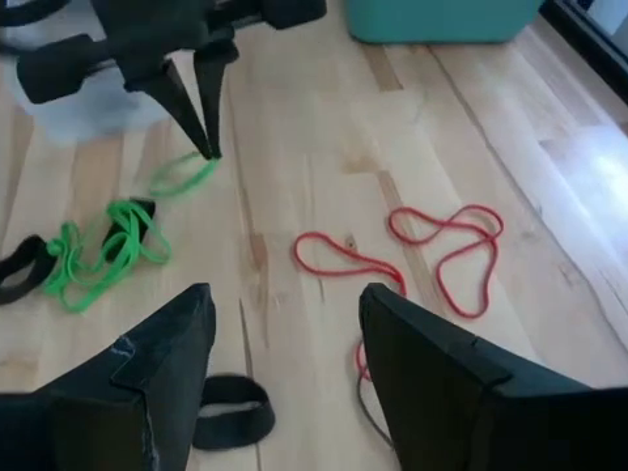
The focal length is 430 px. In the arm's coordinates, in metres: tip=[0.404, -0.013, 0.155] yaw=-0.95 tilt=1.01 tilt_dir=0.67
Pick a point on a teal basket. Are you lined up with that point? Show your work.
Teal basket: pixel (383, 20)
Spot straight below the gripper: (292, 439)
Error right in the image ≈ 0.107 m
Error up in the image ≈ 0.363 m
Image right, in the arm's axes = (cos(yaw), sin(yaw)) = (cos(-0.95), sin(-0.95)) = (0.582, -0.813)
Image up, in the arm's axes = (-sin(yaw), cos(yaw)) = (0.813, 0.582)
Move = error right × image right + error up × image up = 0.107 × (0.582, -0.813) + 0.363 × (0.813, 0.582) = (0.357, 0.124) m
New position = tip + move = (0.404, -0.013) + (0.357, 0.124) = (0.761, 0.111) m
Length of the move = √(0.357² + 0.124²) = 0.378 m
Lined up (within 0.02 m)? 0.378 ≥ 0.02, so no
